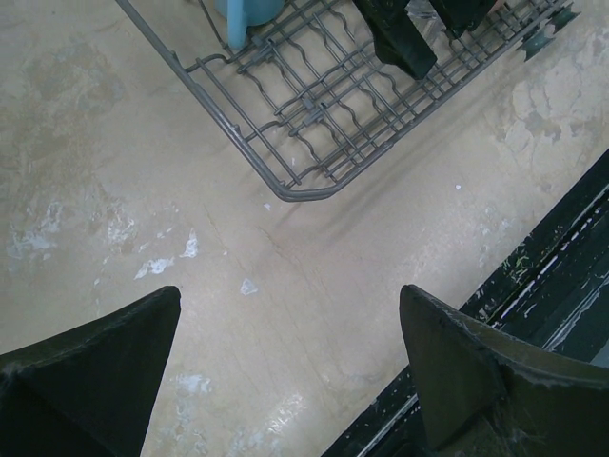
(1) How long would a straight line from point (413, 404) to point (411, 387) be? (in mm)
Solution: The distance is about 18 mm.
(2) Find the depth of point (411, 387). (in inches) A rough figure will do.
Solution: That's 16 in.
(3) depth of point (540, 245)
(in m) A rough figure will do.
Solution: Looks like 0.42 m.
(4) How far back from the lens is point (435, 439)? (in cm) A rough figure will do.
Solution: Approximately 11 cm.
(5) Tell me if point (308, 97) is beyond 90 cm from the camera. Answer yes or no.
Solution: no
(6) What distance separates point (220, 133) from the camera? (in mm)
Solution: It's about 381 mm away.
